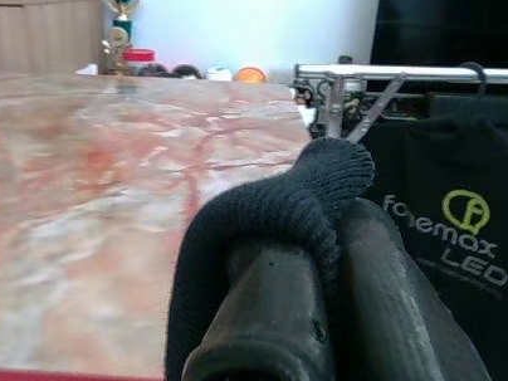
Ignore everything else; how wide is the yellow logo (cm)? Format: JSON
Answer: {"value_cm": 7.3}
If I'm looking through this camera, how far away is the yellow logo (cm)? Format: JSON
Answer: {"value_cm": 76.9}
